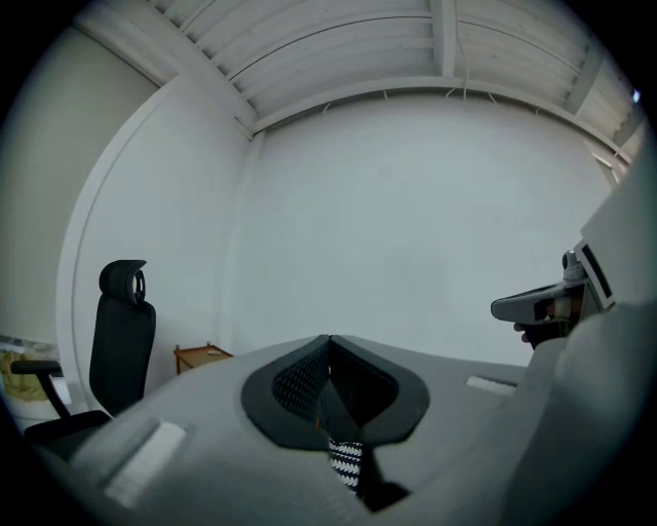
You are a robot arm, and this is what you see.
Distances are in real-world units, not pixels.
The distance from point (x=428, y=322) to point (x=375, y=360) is seven hundred thirty-six millimetres.
